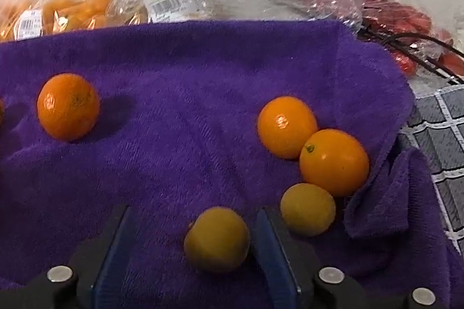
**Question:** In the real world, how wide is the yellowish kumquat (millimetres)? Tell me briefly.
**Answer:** Close to 26 mm.

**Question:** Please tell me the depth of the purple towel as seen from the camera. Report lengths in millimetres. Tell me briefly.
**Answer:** 215 mm from the camera.

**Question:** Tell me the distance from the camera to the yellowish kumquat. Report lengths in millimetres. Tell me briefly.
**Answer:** That's 122 mm.

